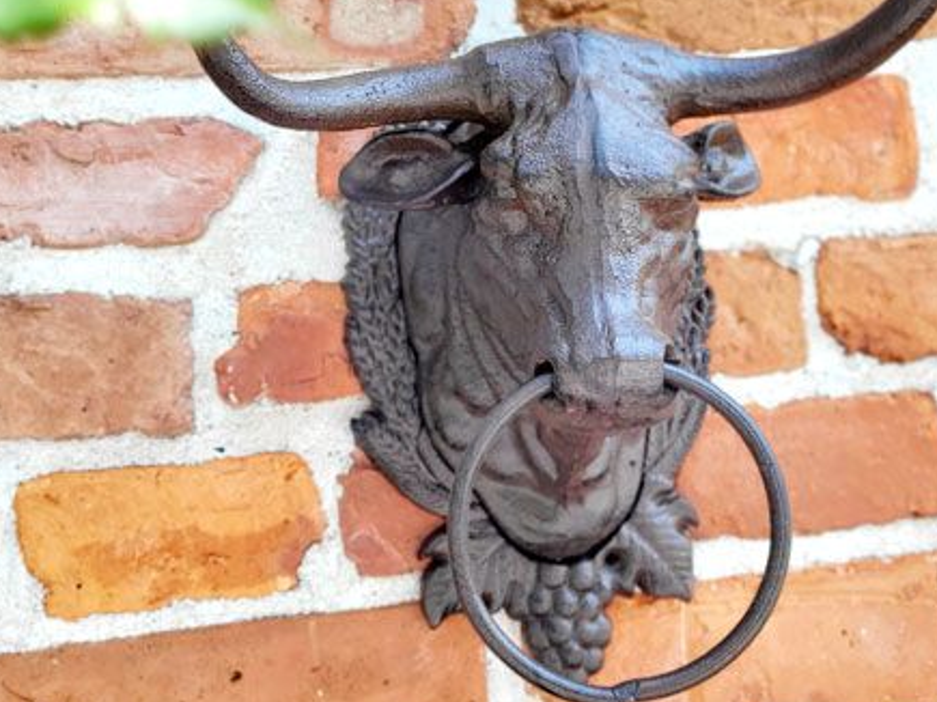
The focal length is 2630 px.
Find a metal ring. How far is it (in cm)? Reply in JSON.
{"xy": [636, 683], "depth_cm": 74.7}
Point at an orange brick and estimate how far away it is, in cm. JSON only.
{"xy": [847, 644], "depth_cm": 87.8}
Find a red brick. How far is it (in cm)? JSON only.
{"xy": [317, 9], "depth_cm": 85.2}
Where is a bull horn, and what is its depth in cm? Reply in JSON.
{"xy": [849, 44], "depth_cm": 75.5}
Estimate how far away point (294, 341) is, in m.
0.843
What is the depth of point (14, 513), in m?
0.817
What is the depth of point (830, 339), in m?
0.885
